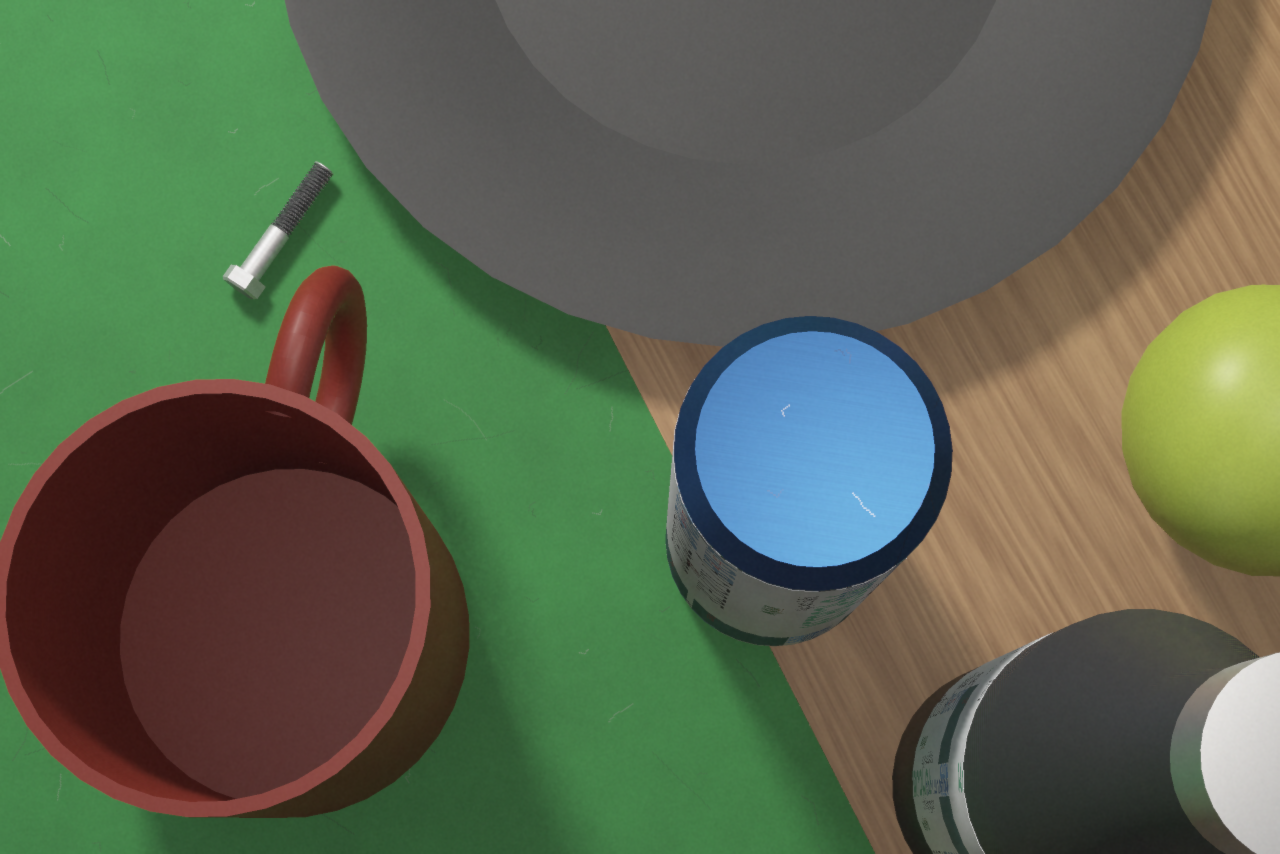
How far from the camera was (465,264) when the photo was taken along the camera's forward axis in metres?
0.54

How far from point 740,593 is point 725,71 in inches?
6.82

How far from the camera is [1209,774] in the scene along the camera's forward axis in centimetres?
28.6

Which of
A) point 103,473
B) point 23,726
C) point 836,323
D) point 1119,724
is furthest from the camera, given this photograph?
point 23,726

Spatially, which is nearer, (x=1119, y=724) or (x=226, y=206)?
(x=1119, y=724)

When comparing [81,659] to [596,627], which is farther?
[596,627]

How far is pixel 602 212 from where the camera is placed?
529 mm

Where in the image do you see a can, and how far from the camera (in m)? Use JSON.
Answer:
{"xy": [802, 477], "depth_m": 0.392}

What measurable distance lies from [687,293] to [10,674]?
0.19 m

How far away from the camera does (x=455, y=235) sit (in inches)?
20.48

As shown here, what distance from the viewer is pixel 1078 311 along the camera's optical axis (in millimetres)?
536

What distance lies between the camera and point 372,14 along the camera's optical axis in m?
0.54

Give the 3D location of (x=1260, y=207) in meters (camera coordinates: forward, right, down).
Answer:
(0.541, 0.160, -0.057)

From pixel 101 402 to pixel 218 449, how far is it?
0.06m

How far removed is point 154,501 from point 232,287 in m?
0.07

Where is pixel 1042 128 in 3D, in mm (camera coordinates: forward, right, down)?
(531, 102, -76)

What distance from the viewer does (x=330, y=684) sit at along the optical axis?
0.52m

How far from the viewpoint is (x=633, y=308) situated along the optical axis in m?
0.52
